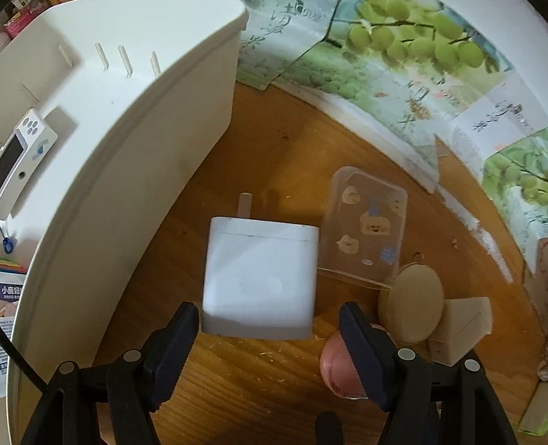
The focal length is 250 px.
Of point (326,87) and point (309,400), which is a longer way from the camera?

point (326,87)

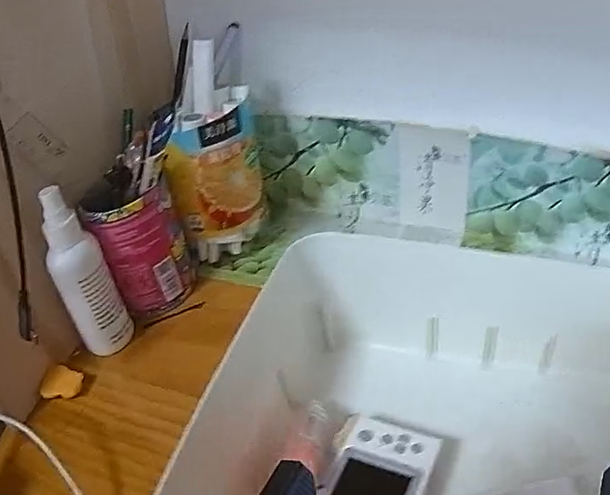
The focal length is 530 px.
Of point (454,289) and point (200,97), which is a longer way from the camera?

point (200,97)

